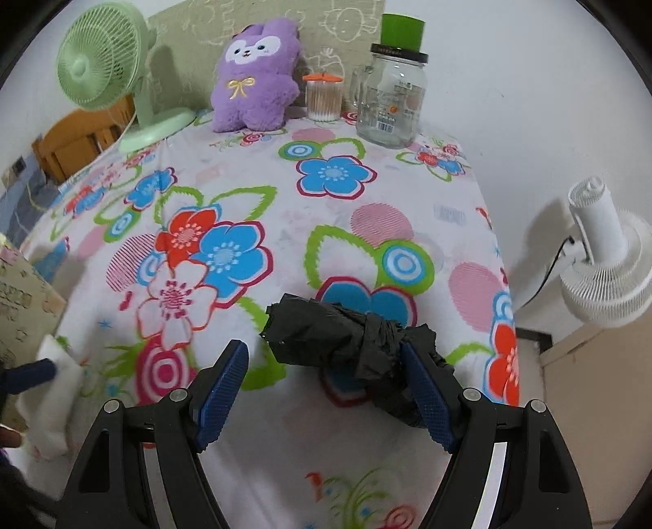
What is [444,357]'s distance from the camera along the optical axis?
14.2 cm

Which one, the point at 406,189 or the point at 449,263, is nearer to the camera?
the point at 449,263

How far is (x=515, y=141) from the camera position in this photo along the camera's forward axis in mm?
320

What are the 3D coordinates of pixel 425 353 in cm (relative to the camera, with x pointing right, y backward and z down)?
(4.4, -9.9, 3.2)

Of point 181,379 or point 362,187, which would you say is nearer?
point 181,379

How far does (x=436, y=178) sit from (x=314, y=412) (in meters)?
0.271

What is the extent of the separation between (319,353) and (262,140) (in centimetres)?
29.3

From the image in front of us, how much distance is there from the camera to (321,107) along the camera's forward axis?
324 millimetres

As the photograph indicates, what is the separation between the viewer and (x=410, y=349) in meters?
0.104

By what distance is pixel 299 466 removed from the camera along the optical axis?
0.104 meters

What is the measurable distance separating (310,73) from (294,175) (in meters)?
0.269

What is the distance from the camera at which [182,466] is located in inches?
1.67

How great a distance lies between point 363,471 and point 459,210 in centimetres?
24.3

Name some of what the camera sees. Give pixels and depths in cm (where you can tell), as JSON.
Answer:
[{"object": "matt printed tablecloth", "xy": [367, 228], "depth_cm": 20.1}, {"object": "fluffy purple plush toy", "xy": [255, 77], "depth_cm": 25.7}, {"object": "clear glossy glass jar", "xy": [391, 102]}]

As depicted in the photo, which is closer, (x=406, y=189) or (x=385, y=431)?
(x=385, y=431)

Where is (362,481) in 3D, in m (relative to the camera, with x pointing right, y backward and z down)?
(0.020, -0.100, 0.107)

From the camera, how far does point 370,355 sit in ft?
0.361

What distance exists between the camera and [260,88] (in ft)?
0.874
